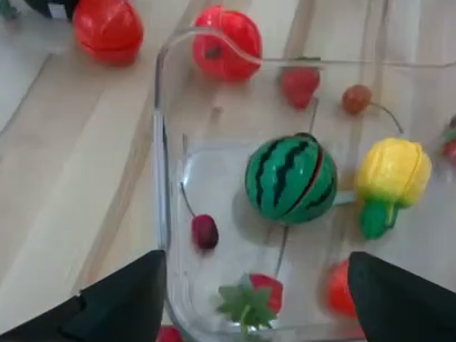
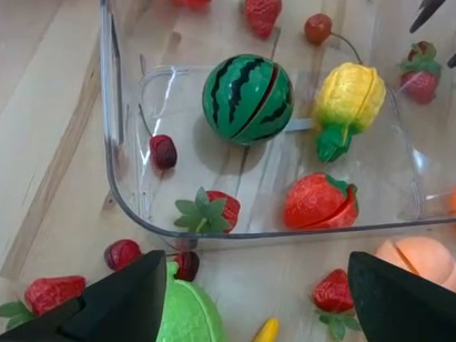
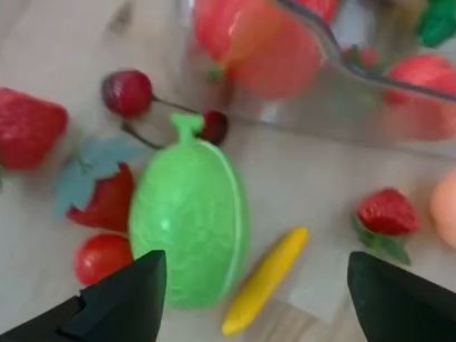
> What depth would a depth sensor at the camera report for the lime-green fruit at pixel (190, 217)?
0.136 m
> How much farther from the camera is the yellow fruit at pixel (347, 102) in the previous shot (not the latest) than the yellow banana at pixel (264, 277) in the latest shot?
0.083 m
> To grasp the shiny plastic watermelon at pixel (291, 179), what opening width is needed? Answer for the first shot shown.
0.061 m
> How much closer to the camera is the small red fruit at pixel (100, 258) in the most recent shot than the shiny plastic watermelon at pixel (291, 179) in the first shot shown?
0.079 m
